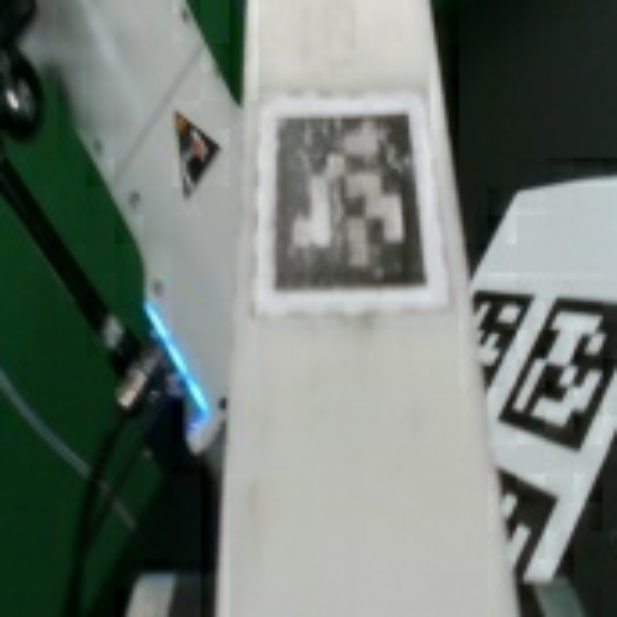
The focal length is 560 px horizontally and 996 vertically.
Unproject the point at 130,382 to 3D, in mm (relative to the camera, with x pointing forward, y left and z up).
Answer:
(563, 175, -41)

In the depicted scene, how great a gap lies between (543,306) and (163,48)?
12.55 inches

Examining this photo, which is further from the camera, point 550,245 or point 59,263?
point 59,263

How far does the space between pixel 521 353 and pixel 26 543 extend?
0.690 meters

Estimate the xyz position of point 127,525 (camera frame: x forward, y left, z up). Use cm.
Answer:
(66.3, 21.0, -14.2)

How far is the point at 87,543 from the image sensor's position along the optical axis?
591 mm

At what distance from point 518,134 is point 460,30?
0.249m

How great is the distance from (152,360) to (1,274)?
0.994 ft

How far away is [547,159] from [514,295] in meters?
0.073

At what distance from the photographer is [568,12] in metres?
0.426

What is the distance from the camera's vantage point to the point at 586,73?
0.358 m

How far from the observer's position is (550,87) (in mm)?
388

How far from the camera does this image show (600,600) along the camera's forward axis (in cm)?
18.4

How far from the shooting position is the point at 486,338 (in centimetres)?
30.1

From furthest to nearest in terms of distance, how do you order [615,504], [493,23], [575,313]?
[493,23], [575,313], [615,504]

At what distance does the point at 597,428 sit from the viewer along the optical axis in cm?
21.8

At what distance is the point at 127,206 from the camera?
1.581 feet

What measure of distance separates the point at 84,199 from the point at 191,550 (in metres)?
0.411

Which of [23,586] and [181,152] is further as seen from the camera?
[23,586]

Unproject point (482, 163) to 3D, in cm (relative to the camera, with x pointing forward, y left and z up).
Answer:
(41.1, -12.7, 5.9)

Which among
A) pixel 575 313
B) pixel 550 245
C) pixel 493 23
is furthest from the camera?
pixel 493 23

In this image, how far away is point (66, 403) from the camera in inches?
29.85

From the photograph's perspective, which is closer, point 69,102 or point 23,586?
point 69,102
